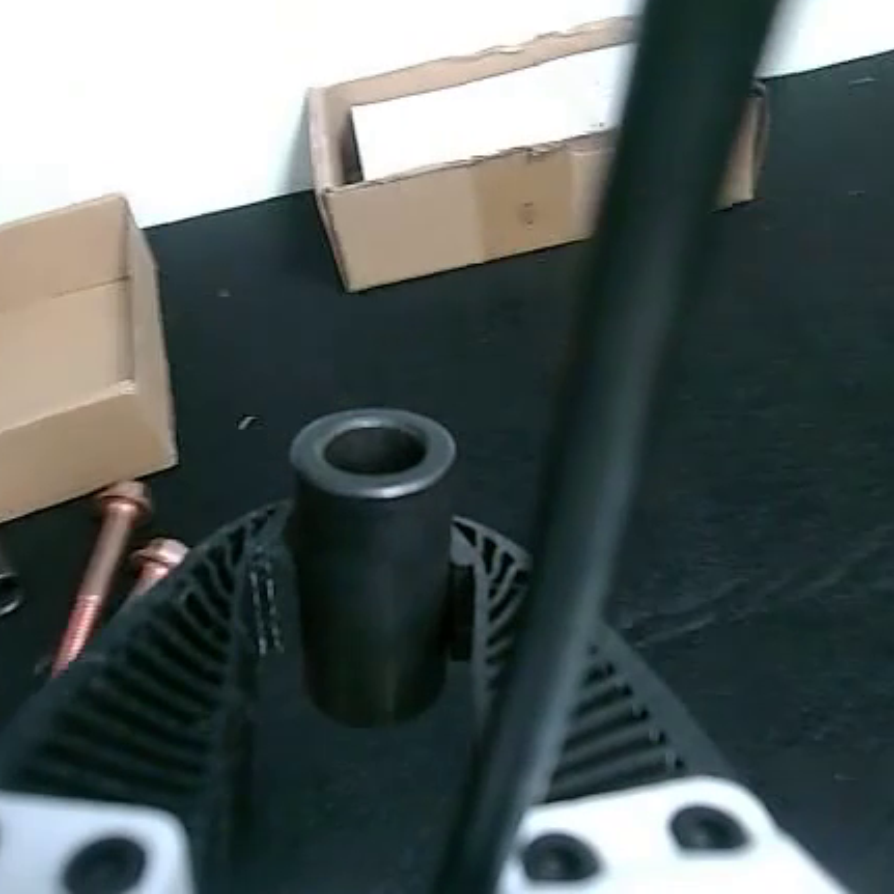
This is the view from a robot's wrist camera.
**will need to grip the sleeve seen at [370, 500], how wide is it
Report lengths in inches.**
0.7 inches.

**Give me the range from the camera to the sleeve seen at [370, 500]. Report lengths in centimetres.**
10.1 centimetres.

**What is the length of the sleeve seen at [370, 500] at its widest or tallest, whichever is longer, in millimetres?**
42 millimetres.

